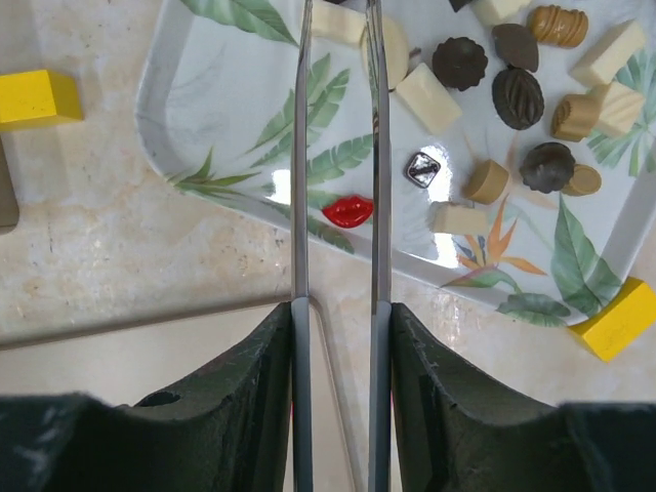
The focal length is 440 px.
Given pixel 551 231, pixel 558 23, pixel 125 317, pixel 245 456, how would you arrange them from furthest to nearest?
pixel 125 317 > pixel 551 231 > pixel 558 23 > pixel 245 456

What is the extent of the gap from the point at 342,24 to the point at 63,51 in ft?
0.545

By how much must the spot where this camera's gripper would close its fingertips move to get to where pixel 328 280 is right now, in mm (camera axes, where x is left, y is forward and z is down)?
(5, 135, 0)

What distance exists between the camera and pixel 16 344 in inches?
11.59

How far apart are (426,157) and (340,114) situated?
5.7 centimetres

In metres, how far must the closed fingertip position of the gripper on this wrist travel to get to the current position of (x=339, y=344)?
0.146

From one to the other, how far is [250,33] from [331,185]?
99mm

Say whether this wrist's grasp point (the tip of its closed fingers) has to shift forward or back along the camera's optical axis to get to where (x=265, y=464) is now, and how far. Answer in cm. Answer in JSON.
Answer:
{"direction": "back", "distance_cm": 6.4}

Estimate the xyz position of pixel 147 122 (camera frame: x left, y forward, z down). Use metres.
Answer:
(0.103, 0.261, -0.071)

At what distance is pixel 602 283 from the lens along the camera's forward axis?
26.6cm

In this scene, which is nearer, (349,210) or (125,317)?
(349,210)

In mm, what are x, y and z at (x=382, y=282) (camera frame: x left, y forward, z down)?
(-17, 133, 11)

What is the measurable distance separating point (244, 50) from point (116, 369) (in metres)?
0.216

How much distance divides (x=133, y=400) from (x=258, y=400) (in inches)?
10.19

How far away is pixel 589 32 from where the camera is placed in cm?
24.9

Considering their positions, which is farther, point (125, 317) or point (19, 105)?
point (125, 317)

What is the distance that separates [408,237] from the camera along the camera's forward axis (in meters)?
0.273

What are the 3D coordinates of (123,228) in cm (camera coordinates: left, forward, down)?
(12.7, 28.4, -1.1)

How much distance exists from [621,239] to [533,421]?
11.01 inches

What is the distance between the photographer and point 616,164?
0.861 feet

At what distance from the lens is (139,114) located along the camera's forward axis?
0.256m

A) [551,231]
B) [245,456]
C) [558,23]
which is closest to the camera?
[245,456]

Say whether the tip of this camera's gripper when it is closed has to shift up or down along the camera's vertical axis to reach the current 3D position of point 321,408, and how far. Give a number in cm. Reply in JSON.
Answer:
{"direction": "down", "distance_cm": 8.6}

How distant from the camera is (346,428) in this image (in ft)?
0.968

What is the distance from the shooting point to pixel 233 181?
0.896 ft

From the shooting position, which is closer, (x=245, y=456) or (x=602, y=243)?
(x=245, y=456)

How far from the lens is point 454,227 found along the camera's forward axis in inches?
9.72
